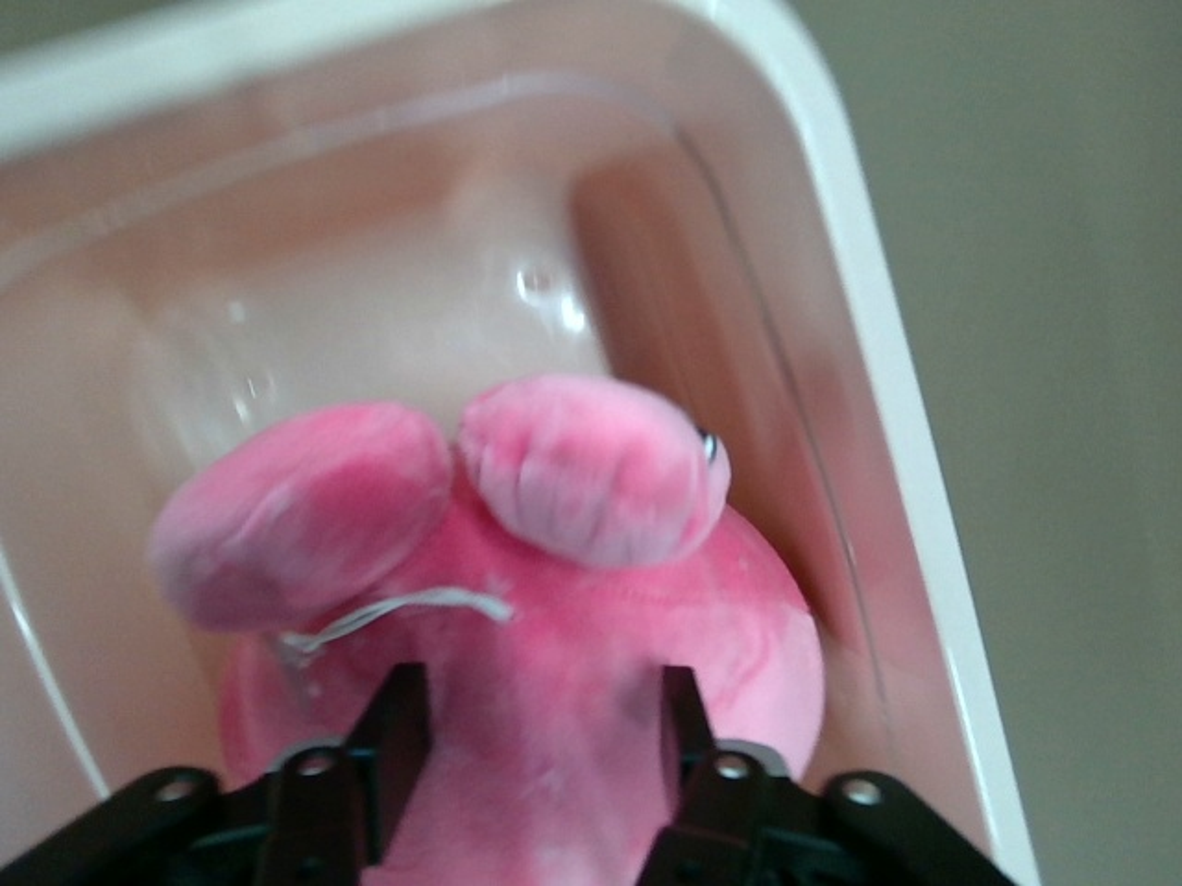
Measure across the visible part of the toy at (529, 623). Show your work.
Actual size ≈ 14.5 cm
Edges: (225, 739), (760, 537)
Size in the image = √((760 - 225)² + (739 - 537)²) = 572 px
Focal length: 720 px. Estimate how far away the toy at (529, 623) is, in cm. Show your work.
Depth = focal length · actual size / size in the image = 720 · 14.5 / 572 = 18.3 cm
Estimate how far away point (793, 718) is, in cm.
18.0
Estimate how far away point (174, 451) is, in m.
0.259
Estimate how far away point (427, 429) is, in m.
0.177
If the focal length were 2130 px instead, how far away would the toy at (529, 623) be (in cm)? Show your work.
Depth = focal length · actual size / size in the image = 2130 · 14.5 / 572 = 54.0 cm
